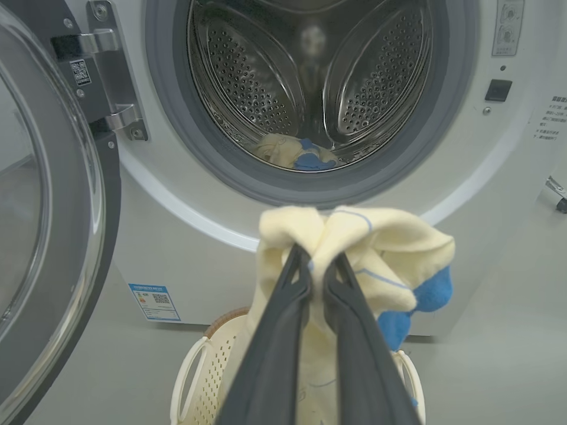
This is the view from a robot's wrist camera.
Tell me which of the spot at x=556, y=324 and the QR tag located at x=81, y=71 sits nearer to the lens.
The QR tag located at x=81, y=71
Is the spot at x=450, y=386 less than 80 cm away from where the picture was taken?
Yes
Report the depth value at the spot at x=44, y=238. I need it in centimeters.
25.8 cm
